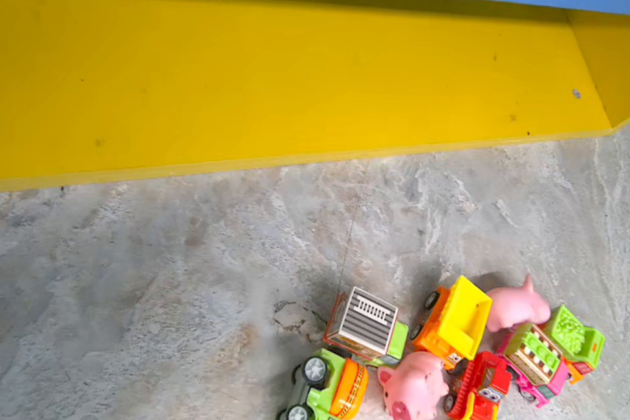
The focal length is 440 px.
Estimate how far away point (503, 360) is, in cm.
26.4
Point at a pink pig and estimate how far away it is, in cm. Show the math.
Location: (416, 387)
Edge pixels: (385, 402), (443, 375)
Apparent size = sqrt((443 - 385)**2 + (402 - 375)**2) = 64 px
Physical size ~ 3.7 cm
Distance from the camera = focal length * physical size / apparent size = 440 * 3.7 / 64 = 25.4 cm
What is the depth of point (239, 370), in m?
0.234
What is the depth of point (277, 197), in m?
0.269
